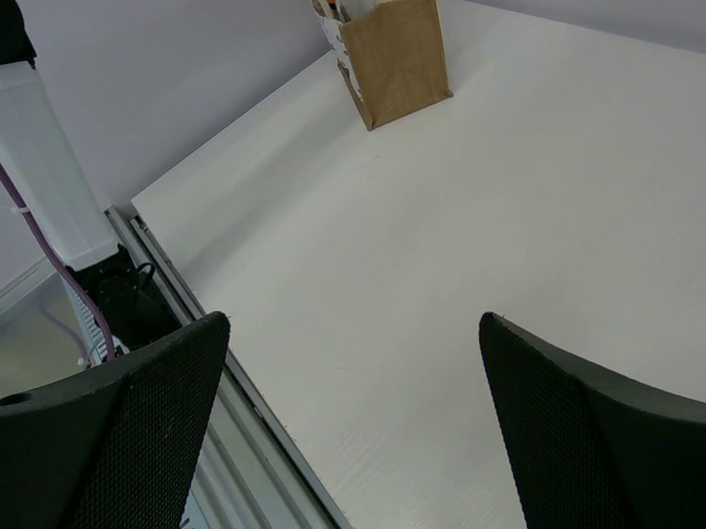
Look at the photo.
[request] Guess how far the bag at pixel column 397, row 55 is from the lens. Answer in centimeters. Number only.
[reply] 58.9
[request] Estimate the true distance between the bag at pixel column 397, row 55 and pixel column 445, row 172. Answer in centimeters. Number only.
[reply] 17.7
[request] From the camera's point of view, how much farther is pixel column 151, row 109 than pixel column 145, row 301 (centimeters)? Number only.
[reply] 19.2
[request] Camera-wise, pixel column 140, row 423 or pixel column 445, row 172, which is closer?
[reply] pixel column 140, row 423
